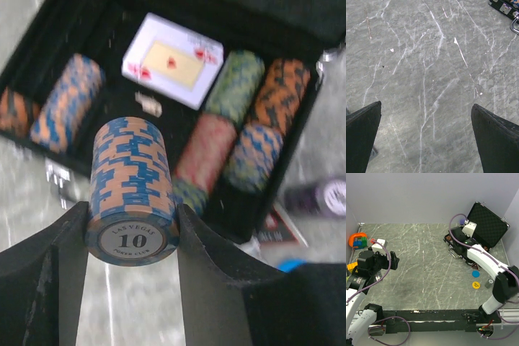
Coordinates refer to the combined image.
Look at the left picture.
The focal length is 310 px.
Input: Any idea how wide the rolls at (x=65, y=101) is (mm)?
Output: 40 mm
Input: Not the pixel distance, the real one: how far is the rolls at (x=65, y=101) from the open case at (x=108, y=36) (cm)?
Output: 10.5 cm
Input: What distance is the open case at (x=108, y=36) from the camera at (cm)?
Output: 35.0 cm
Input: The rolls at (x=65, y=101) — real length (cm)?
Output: 9.7 cm
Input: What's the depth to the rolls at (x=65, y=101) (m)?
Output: 0.300 m
